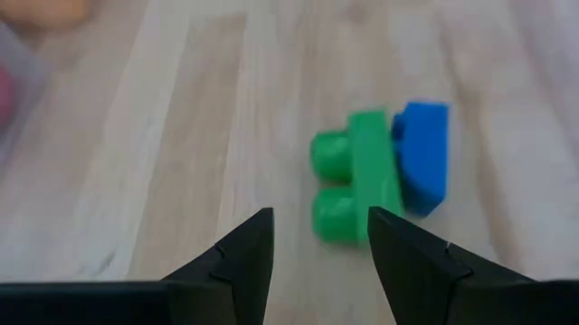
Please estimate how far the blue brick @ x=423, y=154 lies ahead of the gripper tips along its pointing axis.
2.8 cm
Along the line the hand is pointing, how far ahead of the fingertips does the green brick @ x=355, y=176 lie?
2.6 cm
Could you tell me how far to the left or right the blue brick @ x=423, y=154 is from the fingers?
4.9 cm right
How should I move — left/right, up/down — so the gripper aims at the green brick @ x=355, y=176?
1.9 cm right and 0.5 cm up
